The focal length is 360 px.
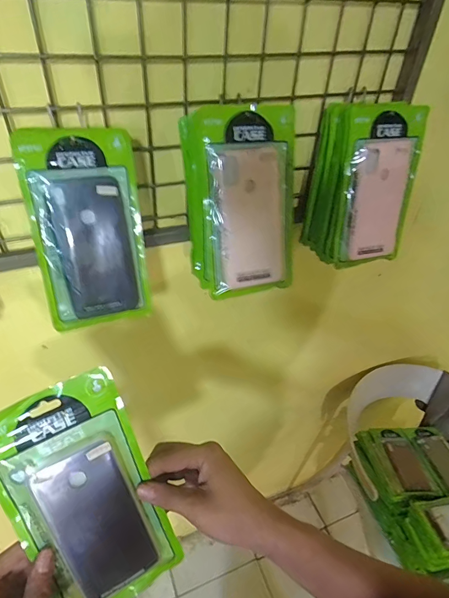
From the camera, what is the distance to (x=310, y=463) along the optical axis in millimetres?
1405

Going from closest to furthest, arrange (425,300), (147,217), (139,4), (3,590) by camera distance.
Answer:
1. (3,590)
2. (139,4)
3. (147,217)
4. (425,300)

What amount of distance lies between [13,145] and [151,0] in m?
0.208

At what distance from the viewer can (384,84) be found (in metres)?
0.522

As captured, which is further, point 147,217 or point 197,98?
point 147,217

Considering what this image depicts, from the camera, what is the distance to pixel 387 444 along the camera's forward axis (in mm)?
1049

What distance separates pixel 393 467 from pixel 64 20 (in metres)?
1.152

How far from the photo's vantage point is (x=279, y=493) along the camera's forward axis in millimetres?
1489

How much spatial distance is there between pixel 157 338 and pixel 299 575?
45.0 centimetres

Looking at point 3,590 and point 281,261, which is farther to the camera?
point 281,261

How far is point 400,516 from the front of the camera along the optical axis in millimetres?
932

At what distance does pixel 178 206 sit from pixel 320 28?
281mm

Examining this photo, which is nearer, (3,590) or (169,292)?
(3,590)

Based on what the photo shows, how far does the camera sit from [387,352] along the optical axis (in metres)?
1.494

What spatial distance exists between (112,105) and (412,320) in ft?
4.031

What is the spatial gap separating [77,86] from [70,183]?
0.374ft

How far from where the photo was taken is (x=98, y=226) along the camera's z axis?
0.400m

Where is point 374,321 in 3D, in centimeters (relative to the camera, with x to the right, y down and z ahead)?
(57.8, 8.8, 139.8)

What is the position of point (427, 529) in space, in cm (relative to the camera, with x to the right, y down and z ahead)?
(47.4, 54.0, 85.4)

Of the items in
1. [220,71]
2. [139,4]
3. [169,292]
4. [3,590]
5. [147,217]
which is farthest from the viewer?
[169,292]

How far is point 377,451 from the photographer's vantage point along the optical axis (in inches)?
40.97

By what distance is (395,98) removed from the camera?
537 millimetres

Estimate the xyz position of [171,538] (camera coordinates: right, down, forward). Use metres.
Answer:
(-0.051, 0.229, 0.346)
